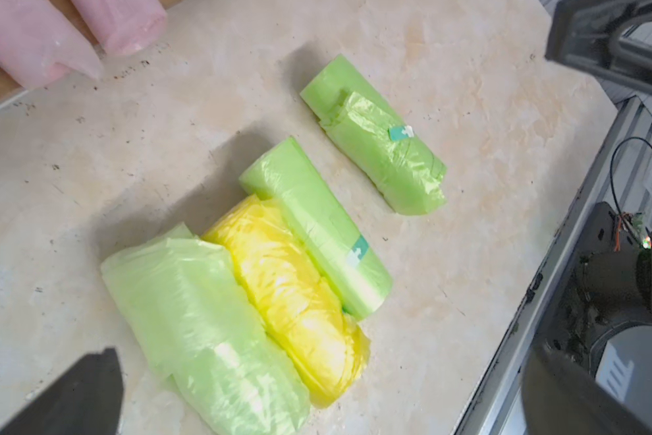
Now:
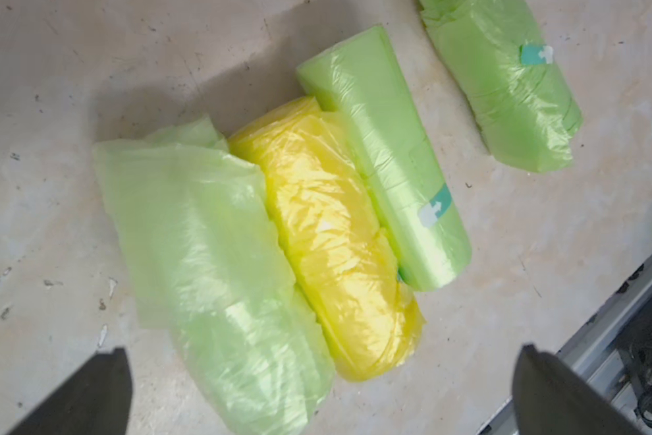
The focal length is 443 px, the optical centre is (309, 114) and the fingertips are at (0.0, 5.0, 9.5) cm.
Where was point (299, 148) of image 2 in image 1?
[250, 229]
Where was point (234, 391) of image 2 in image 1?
[235, 417]
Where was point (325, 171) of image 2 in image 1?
[272, 241]
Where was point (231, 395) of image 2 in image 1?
[233, 421]
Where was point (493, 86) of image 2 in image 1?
[379, 160]
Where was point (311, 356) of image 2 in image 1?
[287, 382]
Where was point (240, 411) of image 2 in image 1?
[241, 433]
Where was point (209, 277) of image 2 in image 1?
[204, 324]
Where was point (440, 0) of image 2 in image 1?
[328, 112]
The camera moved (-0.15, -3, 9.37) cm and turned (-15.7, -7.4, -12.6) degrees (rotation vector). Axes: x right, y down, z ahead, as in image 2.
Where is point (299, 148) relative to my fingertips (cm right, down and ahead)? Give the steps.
Match in image 1: (250, 229)
Lens distortion: small, but non-square pixels can throw off triangulation
Estimated depth ~ 19.6 cm
Right of the camera = (x - centre x) * depth / focal length = (299 - 309) * 19.6 / 443 = -0.4 cm
Down from the camera = (y - centre y) * depth / focal length = (148 - 114) * 19.6 / 443 = 1.5 cm
From the fingertips = (right, down, depth) - fingertips = (-0.4, 1.5, 19.6) - (0.0, 5.0, 9.5) = (-0.4, -3.5, 10.1) cm
Between the fingers? no
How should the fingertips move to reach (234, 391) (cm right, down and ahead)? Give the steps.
Match in image 1: (235, 417)
Lens distortion: small
With the camera's turn undone = (235, 417) rotated by (15.7, 7.4, 12.6) degrees = (255, 247)
Disparity in y = 247 - 391 = -144 px
Pixels from centre = 247 - 114 = 133 px
Depth = (focal length * move down - pixels from centre * move ahead) / disparity = (443 * (-3) - 133 * 9.37) / (-144) = (-1329 - 1246.21) / (-144) = -2575.21 / (-144) = 17.9 cm
Right of the camera ~ -3.0 cm
Down from the camera ~ 10.4 cm
From the fingertips = (right, down, depth) - fingertips = (-3.0, 10.4, 17.9) - (0.0, 5.0, 9.5) = (-3.0, 5.4, 8.4) cm
Between the fingers? no
